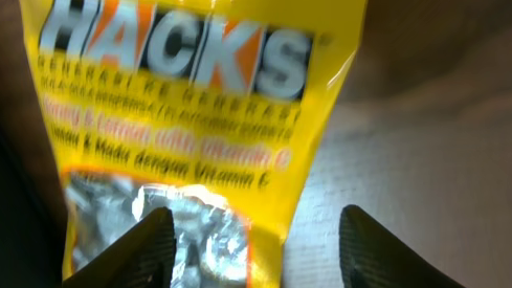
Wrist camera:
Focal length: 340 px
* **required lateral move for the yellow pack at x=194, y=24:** left
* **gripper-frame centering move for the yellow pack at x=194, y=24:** left 1.7 centimeters, then up 5.2 centimeters
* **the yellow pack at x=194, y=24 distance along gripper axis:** 2.7 centimeters
